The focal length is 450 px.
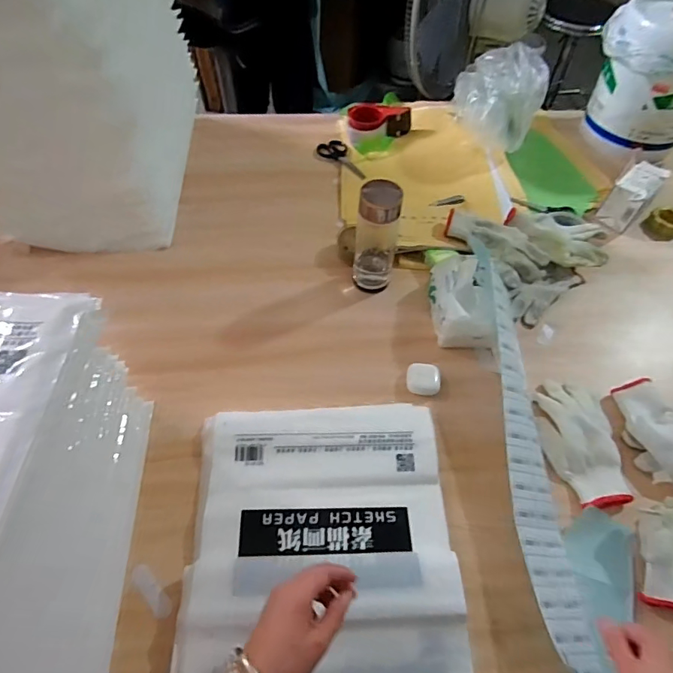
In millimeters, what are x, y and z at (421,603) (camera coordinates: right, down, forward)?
(90, 284, 482)

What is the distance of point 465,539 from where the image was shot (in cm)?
56.6

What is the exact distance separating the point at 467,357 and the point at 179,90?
0.733 meters

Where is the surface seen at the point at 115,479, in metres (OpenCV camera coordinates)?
(-0.262, 0.170, 0.537)

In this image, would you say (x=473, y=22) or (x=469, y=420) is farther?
(x=473, y=22)

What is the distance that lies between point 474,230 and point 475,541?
51.3 cm

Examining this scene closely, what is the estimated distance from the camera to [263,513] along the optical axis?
55.6 centimetres

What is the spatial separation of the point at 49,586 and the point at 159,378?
32.9cm

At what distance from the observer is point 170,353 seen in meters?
0.707

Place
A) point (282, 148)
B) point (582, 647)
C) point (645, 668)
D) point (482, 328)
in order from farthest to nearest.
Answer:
point (282, 148) → point (482, 328) → point (582, 647) → point (645, 668)

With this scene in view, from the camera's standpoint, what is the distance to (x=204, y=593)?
493 millimetres

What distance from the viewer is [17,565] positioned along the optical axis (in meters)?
0.341

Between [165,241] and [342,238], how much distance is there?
322 mm

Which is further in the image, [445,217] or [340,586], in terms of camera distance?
[445,217]

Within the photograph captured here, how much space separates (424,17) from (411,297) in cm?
74.5

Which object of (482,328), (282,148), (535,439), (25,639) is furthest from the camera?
(282,148)

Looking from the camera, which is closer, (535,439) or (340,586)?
(340,586)

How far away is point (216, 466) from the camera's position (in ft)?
1.911

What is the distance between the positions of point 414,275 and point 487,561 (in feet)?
1.531

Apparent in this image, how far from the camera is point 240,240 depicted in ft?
2.811

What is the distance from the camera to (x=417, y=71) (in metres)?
1.098

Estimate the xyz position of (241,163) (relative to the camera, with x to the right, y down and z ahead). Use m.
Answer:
(-0.203, -0.370, 0.968)

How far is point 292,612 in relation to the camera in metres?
0.369
